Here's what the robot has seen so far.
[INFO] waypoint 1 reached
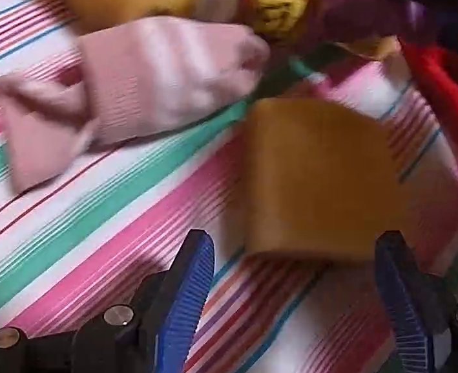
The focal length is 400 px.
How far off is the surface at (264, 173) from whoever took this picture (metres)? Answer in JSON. {"value_m": 0.142}
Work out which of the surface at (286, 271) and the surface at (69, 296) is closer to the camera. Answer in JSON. {"value": "surface at (69, 296)"}
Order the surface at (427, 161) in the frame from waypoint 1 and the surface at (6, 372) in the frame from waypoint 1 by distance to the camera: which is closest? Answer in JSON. {"value": "surface at (6, 372) in the frame from waypoint 1"}
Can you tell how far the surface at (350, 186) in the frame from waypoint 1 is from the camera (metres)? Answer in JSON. {"value_m": 0.143}
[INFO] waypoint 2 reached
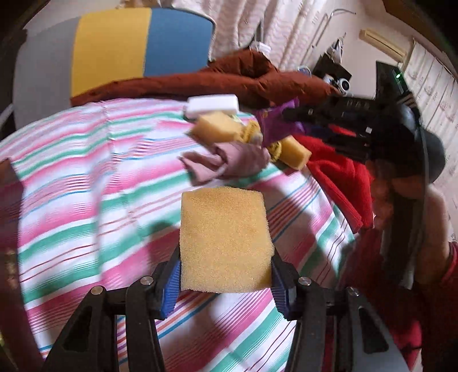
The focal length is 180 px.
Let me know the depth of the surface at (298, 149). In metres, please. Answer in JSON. {"value_m": 0.270}
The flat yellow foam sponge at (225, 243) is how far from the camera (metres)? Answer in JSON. {"value_m": 0.095}
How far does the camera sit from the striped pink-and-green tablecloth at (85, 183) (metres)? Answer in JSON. {"value_m": 0.160}
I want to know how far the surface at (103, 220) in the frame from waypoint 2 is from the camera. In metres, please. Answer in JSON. {"value_m": 0.136}
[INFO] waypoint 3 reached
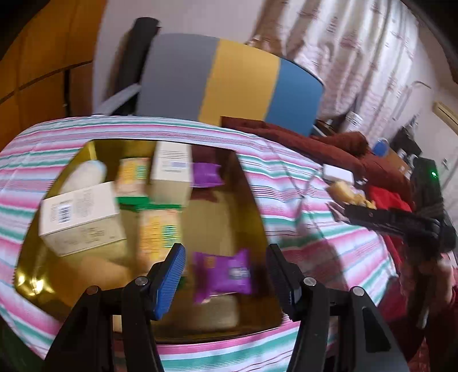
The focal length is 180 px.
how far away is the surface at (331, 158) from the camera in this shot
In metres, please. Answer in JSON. {"value_m": 0.485}
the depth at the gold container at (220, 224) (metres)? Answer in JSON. {"value_m": 0.240}
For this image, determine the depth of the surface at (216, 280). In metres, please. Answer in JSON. {"value_m": 0.156}
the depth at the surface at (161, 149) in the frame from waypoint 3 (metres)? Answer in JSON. {"value_m": 0.239}
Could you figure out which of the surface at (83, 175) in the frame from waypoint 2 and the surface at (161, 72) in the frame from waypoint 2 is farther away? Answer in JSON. {"value": "surface at (161, 72) in the frame from waypoint 2"}
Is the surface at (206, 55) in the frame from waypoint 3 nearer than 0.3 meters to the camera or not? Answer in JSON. {"value": false}
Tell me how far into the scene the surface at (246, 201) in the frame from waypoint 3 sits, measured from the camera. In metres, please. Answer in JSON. {"value_m": 0.238}
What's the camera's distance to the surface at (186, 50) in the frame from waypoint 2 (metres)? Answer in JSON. {"value_m": 0.645}
